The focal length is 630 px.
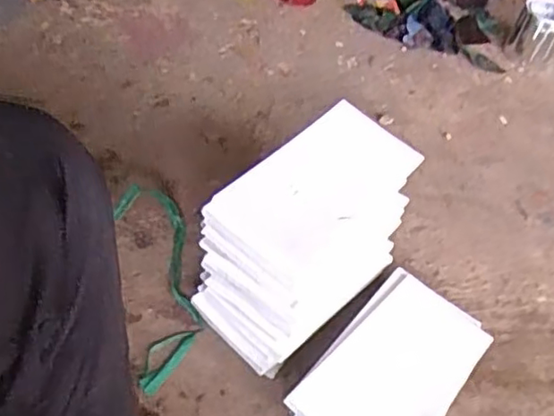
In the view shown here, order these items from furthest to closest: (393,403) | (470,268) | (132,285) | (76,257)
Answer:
(470,268) > (132,285) > (393,403) > (76,257)

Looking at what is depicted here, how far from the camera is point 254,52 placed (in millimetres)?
1310

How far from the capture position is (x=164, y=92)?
1208 mm

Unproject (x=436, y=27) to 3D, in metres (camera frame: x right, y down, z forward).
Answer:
(0.357, -0.410, 1.420)

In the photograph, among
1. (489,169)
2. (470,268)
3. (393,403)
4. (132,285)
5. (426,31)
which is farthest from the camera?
(426,31)

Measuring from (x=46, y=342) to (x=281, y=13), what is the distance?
42.78 inches

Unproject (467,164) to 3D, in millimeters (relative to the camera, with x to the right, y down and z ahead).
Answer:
(358, -85, 1211)

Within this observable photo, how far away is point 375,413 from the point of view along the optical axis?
78.9 centimetres

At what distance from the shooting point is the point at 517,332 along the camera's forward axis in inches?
38.81

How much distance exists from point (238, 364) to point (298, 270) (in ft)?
0.70

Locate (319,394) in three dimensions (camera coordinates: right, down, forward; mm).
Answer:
(49, 226, 793)

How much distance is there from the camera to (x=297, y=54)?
1.34 meters

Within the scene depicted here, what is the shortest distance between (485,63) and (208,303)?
35.85 inches

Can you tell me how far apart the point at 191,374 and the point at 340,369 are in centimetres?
19.6

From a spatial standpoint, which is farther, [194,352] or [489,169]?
[489,169]

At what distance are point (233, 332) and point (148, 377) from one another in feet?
0.41

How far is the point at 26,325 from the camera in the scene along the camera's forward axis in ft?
1.49

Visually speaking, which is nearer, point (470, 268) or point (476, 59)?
point (470, 268)

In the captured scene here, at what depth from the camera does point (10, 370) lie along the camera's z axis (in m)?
0.46

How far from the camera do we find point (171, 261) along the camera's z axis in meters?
0.95

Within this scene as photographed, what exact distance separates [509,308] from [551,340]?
71 millimetres

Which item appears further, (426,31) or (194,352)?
(426,31)

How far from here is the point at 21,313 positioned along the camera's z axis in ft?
1.48
